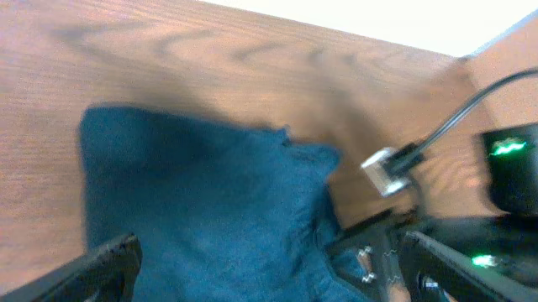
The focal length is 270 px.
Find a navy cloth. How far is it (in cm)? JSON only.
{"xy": [208, 185], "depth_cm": 29.5}
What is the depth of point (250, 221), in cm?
30.1
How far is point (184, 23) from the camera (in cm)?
36.4
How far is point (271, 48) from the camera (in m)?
0.422
